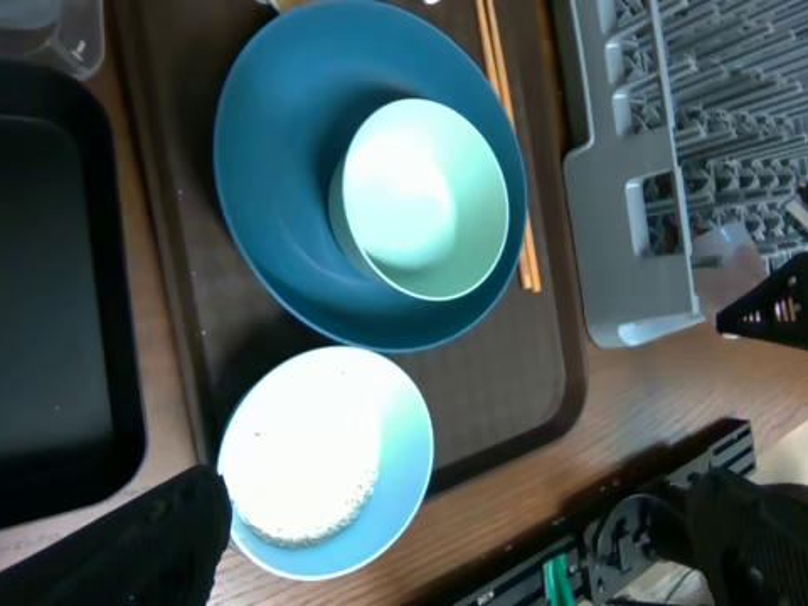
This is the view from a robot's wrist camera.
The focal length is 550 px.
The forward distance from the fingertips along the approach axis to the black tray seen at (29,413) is 126 millimeters.
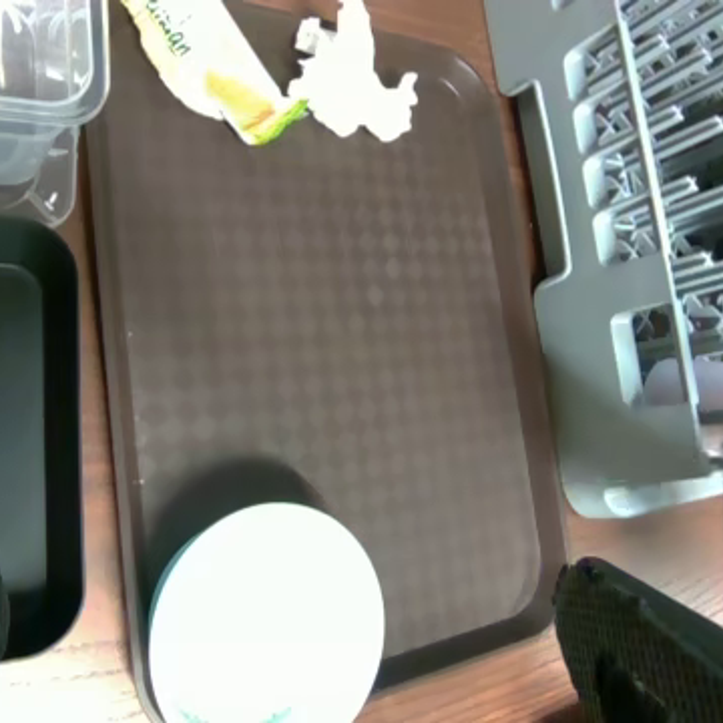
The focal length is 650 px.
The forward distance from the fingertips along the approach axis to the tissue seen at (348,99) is 362 millimeters.
